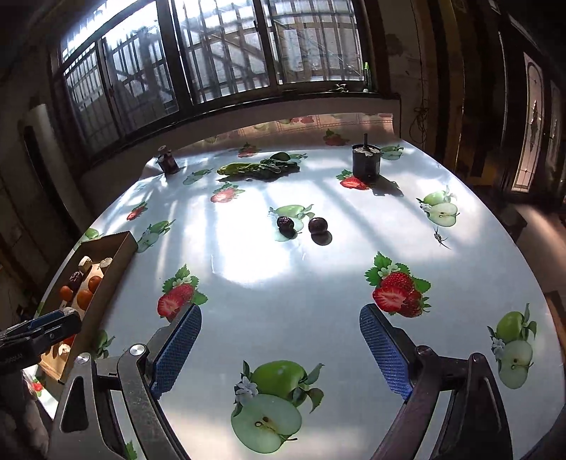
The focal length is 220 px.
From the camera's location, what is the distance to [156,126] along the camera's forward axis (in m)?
1.25

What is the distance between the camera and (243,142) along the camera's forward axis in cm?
64.4

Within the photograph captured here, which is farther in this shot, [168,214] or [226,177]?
[226,177]

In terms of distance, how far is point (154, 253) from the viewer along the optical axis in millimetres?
329

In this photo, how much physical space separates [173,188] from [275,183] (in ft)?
1.00

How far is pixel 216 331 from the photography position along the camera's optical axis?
8.29 inches

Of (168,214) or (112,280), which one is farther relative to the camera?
(168,214)

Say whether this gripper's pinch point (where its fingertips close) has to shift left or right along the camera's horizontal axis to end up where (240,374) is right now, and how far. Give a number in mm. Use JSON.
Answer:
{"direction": "left", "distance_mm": 38}

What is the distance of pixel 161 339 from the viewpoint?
7.5cm

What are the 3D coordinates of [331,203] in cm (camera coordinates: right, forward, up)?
(8.5, 34.8, 6.7)

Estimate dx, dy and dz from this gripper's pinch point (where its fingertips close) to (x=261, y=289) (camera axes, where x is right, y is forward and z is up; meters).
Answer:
(-0.021, 0.114, -0.016)

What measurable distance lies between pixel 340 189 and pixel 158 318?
0.36 metres

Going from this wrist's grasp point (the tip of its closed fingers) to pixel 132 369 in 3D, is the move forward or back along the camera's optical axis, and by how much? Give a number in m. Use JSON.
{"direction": "back", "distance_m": 0.075}

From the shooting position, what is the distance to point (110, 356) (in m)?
0.19

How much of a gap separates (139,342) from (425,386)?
281mm

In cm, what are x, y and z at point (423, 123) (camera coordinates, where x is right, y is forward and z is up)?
(92.7, 101.2, 78.2)

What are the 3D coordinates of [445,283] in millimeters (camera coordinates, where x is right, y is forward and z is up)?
(195, 197, -46)

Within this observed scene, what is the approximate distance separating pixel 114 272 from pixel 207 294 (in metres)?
0.19

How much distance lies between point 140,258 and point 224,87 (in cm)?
132.4

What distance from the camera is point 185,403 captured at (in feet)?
0.50

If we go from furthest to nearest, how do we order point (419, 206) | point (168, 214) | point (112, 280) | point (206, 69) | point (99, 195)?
point (99, 195) > point (206, 69) > point (168, 214) > point (419, 206) > point (112, 280)

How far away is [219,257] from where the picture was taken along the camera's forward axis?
295 millimetres

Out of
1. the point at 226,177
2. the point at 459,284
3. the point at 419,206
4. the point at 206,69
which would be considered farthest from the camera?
the point at 206,69

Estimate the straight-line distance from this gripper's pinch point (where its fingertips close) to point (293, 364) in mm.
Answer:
86

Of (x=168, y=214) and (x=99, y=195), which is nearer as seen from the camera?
(x=168, y=214)

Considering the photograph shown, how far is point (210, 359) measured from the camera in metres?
0.19

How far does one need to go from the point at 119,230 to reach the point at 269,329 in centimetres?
45.7
